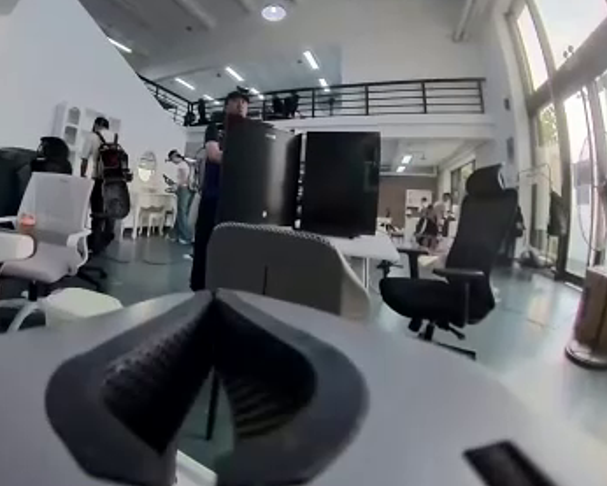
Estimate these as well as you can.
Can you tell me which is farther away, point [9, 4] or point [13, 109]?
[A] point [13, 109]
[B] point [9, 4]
[A]
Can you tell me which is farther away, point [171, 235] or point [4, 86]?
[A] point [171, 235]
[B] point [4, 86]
[A]
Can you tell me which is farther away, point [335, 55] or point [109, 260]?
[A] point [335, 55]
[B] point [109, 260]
[A]
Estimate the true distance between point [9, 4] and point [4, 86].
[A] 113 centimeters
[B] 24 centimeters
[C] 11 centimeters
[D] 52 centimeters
[A]
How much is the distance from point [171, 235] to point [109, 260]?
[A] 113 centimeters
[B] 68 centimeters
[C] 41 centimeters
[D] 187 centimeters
[D]
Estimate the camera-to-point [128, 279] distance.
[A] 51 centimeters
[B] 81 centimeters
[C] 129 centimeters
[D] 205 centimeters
[D]
